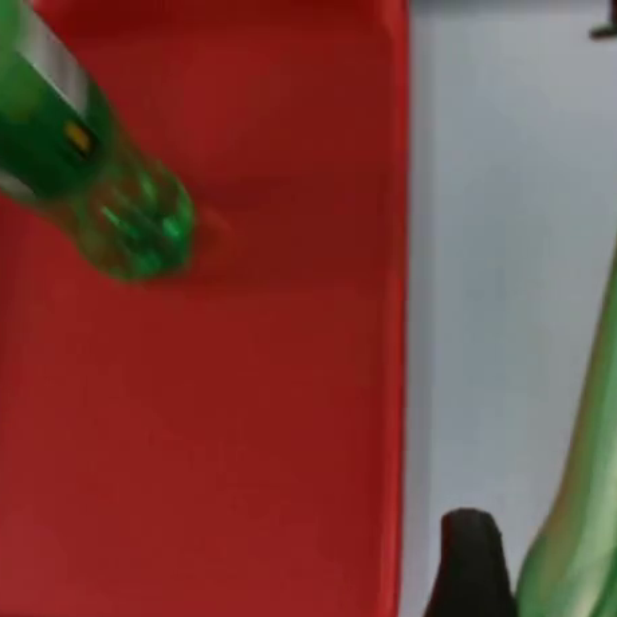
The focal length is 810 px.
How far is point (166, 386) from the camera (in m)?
0.411
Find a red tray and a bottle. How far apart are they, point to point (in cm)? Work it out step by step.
Red tray: pixel (176, 448), depth ≈ 40.1 cm
Bottle: pixel (32, 124), depth ≈ 30.4 cm
Gap in the image plane ≈ 13.6 cm
Depth gap = 40.1 - 30.4 = 9.7 cm
Distance = √(gap in the image plane² + depth gap²) = √(13.6² + 9.7²) = 16.7 cm
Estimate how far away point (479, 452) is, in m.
0.376
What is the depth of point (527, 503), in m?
0.365
